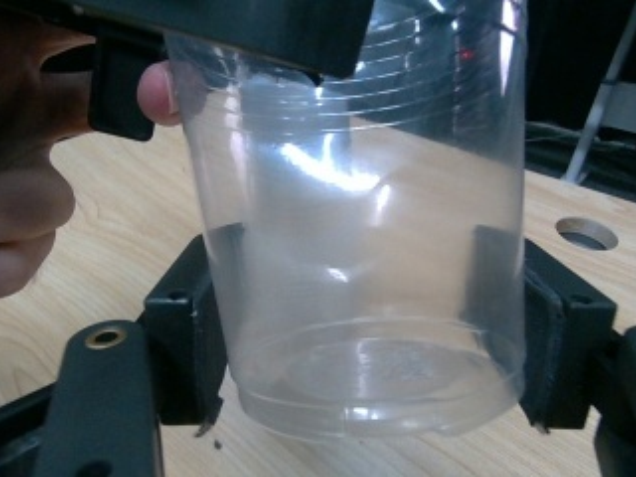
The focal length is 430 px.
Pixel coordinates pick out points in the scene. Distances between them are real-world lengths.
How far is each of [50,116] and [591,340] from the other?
182 millimetres

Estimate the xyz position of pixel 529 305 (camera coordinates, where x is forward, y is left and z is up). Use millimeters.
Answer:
(82, -40, -13)

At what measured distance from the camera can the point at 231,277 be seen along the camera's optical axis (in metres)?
0.075

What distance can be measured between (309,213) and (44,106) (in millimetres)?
142

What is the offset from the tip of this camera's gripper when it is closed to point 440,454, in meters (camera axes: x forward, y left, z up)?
(0.115, -0.057, -0.107)

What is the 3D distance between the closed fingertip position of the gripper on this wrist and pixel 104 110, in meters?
0.122

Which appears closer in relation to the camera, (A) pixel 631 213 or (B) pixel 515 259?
(B) pixel 515 259

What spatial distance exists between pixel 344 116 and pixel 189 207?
372 millimetres

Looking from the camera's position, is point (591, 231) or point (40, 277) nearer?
point (40, 277)

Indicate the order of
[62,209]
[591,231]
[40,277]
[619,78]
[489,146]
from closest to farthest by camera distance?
1. [489,146]
2. [62,209]
3. [40,277]
4. [591,231]
5. [619,78]

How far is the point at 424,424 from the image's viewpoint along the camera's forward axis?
0.235ft

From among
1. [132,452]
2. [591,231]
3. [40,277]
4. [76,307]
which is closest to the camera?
[132,452]

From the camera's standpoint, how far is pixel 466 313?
7.3 cm

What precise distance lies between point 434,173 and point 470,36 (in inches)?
0.83

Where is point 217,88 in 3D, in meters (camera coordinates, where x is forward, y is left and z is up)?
(0.068, 0.016, 0.024)

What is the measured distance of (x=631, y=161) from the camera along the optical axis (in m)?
1.760

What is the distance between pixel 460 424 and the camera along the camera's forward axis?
0.073 metres

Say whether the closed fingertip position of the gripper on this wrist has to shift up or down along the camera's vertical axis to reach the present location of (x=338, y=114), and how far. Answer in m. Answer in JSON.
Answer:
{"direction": "up", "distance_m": 0.025}

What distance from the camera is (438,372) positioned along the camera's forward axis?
0.073 metres

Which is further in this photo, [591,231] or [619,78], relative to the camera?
[619,78]

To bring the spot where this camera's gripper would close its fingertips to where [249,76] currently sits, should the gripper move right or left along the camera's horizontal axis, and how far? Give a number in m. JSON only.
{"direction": "left", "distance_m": 0.018}

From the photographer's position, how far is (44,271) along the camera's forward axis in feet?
1.115

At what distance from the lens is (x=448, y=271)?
0.071 m

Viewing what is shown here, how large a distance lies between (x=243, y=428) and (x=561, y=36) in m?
2.077

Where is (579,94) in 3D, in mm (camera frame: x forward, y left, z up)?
(1851, -1122, 619)

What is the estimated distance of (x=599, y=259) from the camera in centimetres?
35.7
